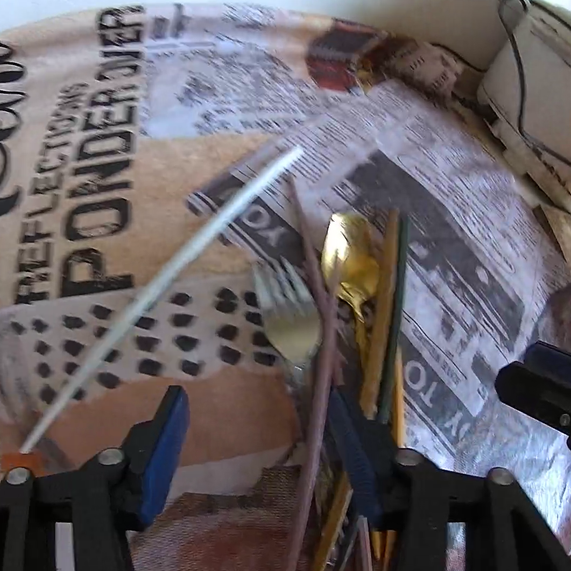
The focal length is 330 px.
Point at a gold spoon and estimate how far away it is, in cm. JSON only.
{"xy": [347, 239], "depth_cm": 16.3}
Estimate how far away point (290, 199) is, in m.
0.186
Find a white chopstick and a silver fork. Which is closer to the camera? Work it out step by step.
White chopstick: at (281, 163), depth: about 19.2 cm
Silver fork: at (290, 316), depth: about 15.0 cm
Compare the depths: 15.0 < 19.2
Answer: silver fork
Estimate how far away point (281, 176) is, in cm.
19.2
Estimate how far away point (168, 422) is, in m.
0.094
